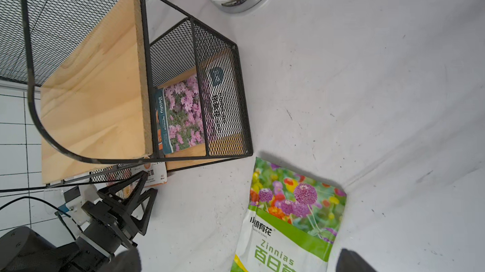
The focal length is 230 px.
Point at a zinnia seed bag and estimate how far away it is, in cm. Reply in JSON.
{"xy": [290, 224], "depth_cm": 28.4}
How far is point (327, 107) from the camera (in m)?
0.27
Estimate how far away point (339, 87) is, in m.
0.26
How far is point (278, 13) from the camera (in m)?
0.31
